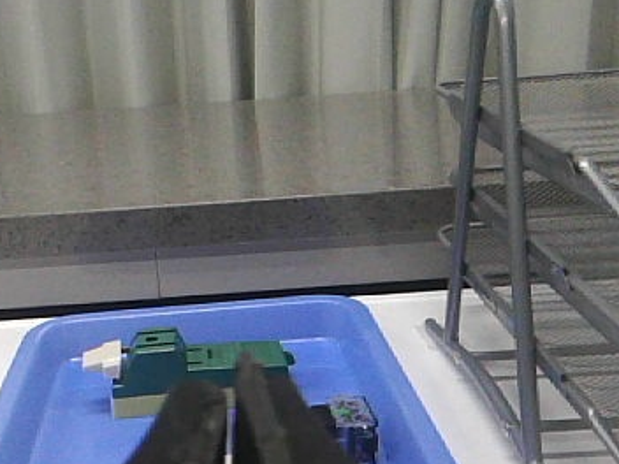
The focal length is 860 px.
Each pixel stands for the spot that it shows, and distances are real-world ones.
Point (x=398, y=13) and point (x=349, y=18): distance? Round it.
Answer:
8 centimeters
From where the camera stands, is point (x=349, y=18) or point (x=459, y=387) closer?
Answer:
point (x=459, y=387)
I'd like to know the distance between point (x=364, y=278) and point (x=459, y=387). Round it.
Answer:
19 centimeters
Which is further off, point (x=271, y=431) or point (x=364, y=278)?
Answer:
point (x=364, y=278)
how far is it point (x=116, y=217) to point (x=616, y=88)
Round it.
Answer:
42 centimeters
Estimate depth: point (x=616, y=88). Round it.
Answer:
70 centimeters
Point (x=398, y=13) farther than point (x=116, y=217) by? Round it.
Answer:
59 centimeters
